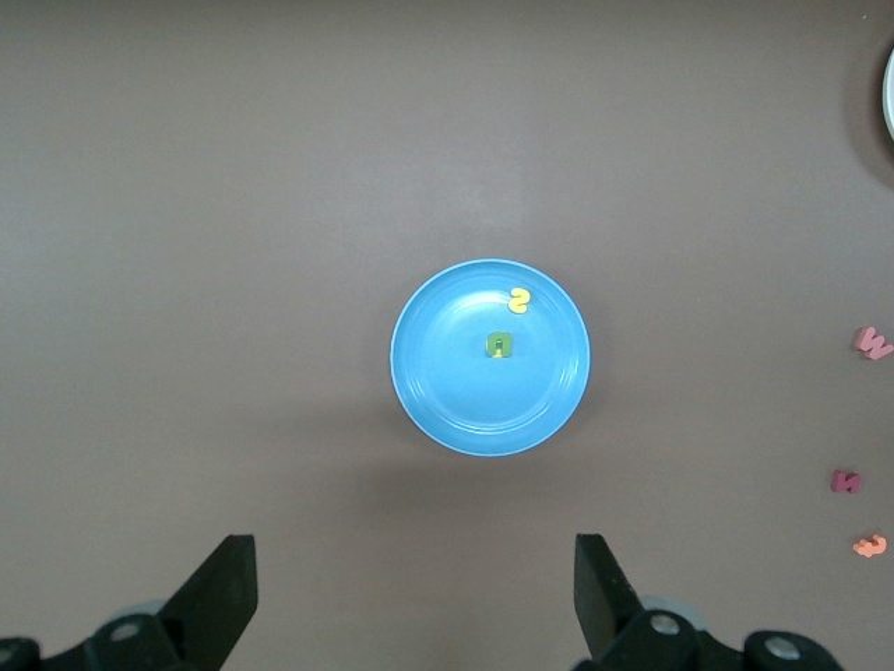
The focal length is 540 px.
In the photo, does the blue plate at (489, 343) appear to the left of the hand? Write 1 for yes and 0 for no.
0
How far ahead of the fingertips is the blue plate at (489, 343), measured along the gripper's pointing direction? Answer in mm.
392 millimetres.
